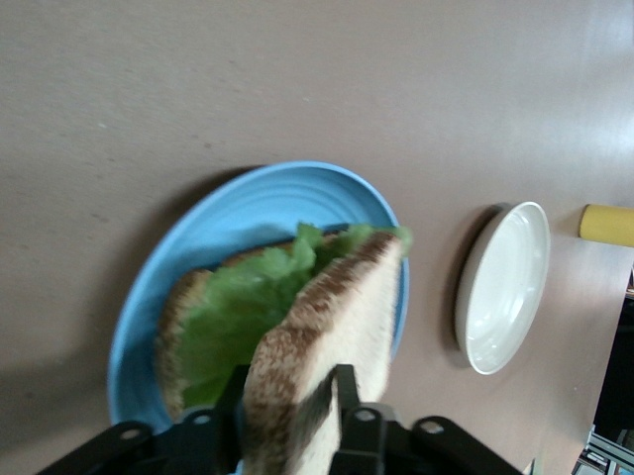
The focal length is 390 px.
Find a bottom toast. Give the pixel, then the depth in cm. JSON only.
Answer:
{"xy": [171, 323], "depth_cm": 17.6}

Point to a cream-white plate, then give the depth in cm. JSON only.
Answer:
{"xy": [505, 287], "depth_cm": 47.0}

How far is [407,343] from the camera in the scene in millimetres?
356

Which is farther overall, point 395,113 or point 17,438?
point 395,113

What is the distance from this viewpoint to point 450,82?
318 millimetres

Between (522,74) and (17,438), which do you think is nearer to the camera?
(17,438)

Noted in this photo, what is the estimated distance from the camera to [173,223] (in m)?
0.189

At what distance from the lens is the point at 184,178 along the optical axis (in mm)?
188

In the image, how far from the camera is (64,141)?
0.153 m

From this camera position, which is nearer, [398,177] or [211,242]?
[211,242]

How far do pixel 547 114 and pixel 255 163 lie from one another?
42.0 cm

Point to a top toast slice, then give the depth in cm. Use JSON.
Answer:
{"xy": [342, 317], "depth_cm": 15.1}

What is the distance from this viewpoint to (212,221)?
0.186m

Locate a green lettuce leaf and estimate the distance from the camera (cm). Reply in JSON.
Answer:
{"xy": [234, 323], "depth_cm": 18.1}

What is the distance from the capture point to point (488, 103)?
366 mm

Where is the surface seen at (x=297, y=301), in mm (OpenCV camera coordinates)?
(-9, 24, 154)

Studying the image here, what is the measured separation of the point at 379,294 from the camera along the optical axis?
189 mm

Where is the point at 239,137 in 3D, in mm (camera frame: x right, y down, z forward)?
(-43, -55, 203)

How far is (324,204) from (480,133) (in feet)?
0.709

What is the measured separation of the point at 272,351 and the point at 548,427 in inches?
37.12

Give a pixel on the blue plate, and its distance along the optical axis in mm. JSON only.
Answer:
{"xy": [249, 208], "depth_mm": 203}

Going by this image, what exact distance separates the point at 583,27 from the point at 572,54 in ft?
0.143
